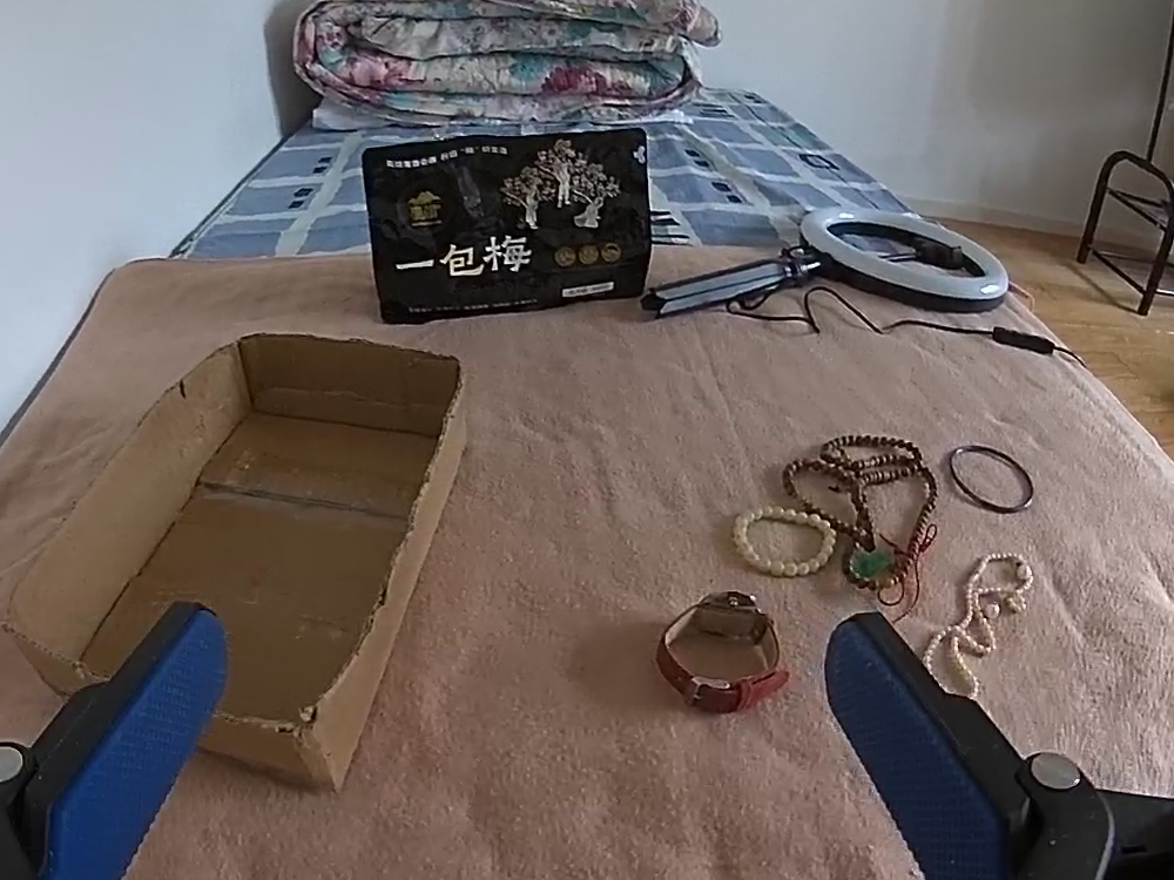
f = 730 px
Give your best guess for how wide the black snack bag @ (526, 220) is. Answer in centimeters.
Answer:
Approx. 14.8 cm
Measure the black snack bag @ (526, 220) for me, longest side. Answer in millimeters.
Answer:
Approx. 235 mm
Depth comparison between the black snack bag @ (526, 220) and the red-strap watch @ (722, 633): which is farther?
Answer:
The black snack bag
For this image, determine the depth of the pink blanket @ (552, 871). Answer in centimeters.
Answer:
Approx. 24.8 cm
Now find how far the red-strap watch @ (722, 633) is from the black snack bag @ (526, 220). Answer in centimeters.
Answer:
Approx. 37.3 cm
